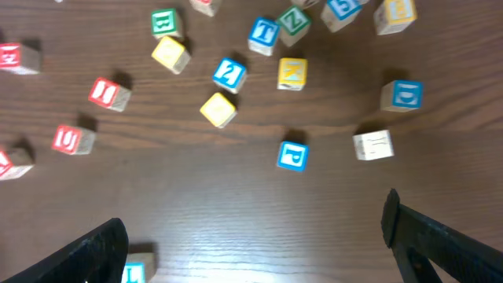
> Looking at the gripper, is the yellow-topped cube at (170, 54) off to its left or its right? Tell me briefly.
The yellow-topped cube at (170, 54) lies to the gripper's left.
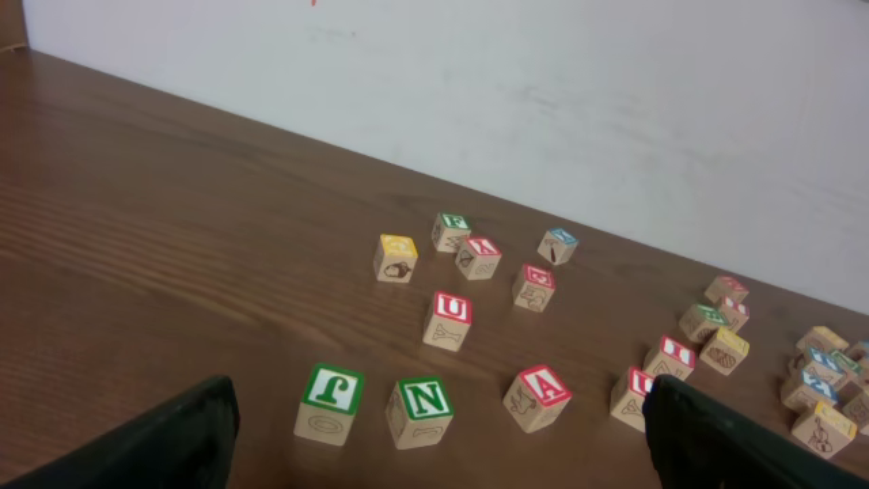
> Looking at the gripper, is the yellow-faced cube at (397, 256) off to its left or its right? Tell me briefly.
The yellow-faced cube at (397, 256) lies to the gripper's left.
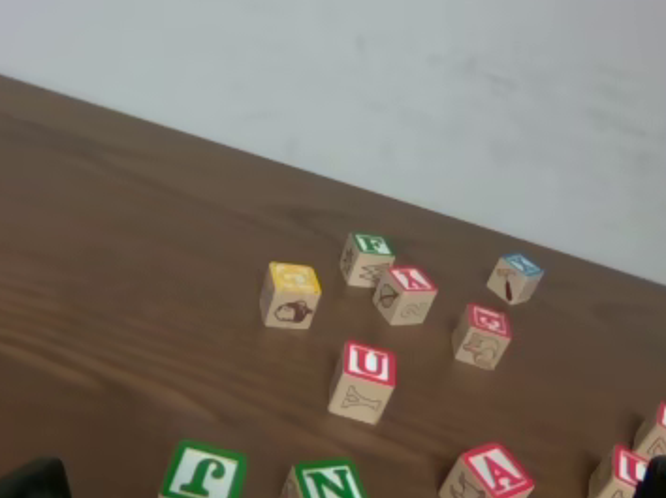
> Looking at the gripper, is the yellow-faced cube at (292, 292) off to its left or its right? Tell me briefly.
The yellow-faced cube at (292, 292) lies to the gripper's left.
